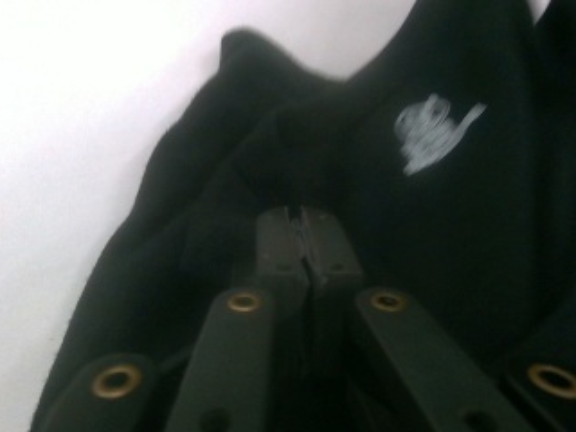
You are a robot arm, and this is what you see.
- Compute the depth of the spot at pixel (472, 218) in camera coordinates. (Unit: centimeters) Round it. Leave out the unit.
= 13
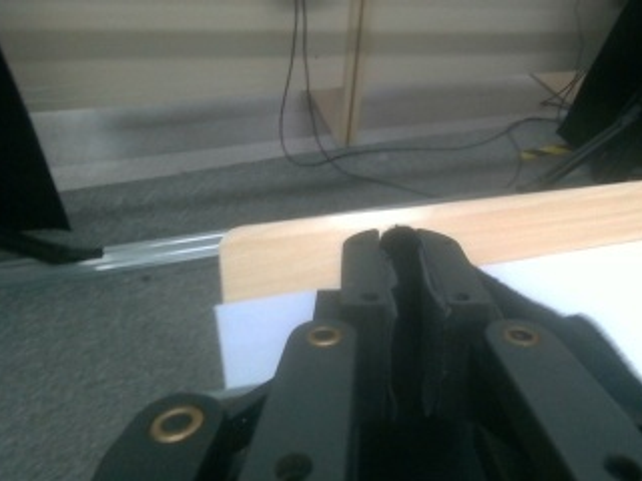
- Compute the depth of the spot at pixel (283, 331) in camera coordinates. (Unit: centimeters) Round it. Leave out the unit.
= 31
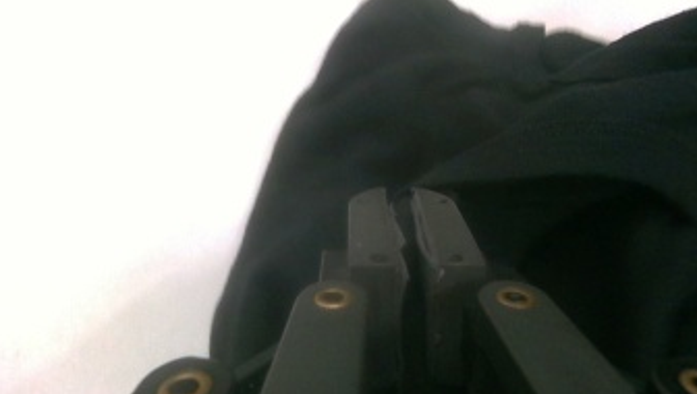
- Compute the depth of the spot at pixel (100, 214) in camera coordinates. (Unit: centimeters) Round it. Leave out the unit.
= 19
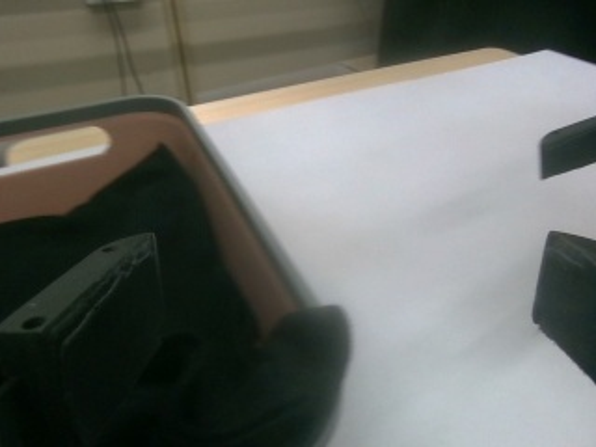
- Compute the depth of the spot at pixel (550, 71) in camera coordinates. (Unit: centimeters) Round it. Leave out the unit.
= 59
